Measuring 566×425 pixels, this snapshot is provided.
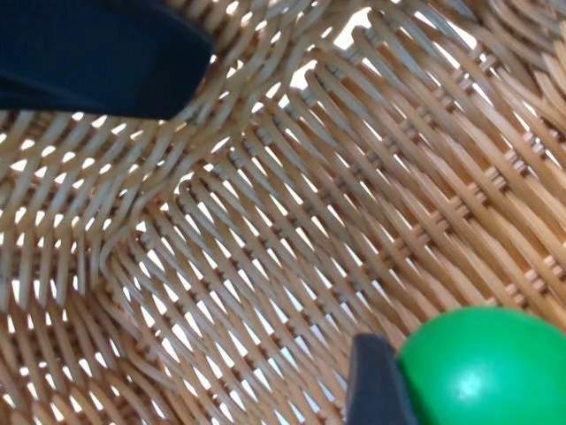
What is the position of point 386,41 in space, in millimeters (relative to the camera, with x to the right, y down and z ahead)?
(35, -62, 182)

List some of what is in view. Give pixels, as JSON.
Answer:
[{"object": "green ball", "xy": [482, 367]}]

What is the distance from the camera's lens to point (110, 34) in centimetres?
12.0

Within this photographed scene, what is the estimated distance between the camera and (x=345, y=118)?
0.19 m

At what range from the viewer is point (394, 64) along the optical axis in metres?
0.18

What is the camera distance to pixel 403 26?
0.18 metres

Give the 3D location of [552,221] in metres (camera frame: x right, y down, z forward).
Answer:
(0.084, -0.002, 0.170)

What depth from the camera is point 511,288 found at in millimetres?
176

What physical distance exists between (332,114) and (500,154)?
57mm

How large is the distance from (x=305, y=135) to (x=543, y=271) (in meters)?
0.09

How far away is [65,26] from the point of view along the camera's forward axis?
4.51 inches

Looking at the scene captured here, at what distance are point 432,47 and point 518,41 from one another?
1.00 inches

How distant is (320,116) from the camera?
0.636 ft

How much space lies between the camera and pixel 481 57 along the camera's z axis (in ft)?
0.57

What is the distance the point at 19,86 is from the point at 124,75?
0.075ft

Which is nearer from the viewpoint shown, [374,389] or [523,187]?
[374,389]

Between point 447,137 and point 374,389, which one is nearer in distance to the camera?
point 374,389
